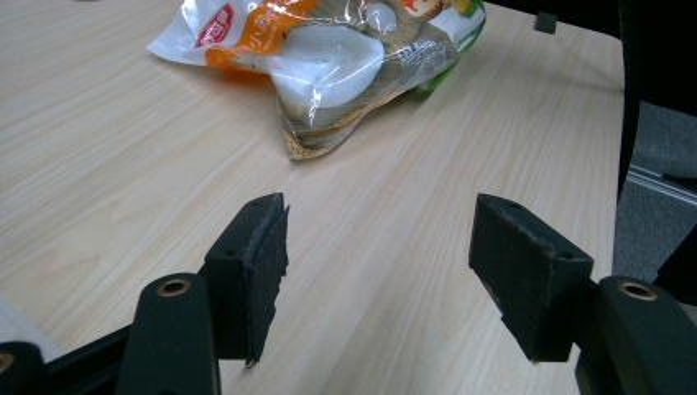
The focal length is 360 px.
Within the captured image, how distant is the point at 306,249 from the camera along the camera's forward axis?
0.192 metres

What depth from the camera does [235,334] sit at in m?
0.071

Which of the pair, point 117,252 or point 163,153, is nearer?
point 117,252

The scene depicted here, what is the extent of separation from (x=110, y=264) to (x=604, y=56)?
44.5 cm

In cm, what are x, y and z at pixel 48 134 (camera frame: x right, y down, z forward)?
(-20.0, -4.2, 23.5)

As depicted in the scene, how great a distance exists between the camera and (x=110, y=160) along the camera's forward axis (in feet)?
0.735

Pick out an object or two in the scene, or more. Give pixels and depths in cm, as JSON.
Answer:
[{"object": "packet", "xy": [329, 56], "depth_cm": 25.0}]

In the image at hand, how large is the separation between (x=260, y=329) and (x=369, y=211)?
0.140 meters

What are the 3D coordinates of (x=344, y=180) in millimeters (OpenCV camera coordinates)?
(-3, -11, 225)

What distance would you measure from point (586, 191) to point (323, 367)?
19.8 centimetres

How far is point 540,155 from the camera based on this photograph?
25.0 centimetres

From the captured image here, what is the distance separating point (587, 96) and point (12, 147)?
0.429 m

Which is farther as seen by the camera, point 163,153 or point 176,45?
point 176,45

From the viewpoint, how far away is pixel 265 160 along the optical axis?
0.231 metres

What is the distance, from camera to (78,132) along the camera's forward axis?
9.35 inches

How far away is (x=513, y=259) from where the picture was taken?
8.3 centimetres

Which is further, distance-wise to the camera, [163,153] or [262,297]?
[163,153]

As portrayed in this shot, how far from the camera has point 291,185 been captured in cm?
22.0
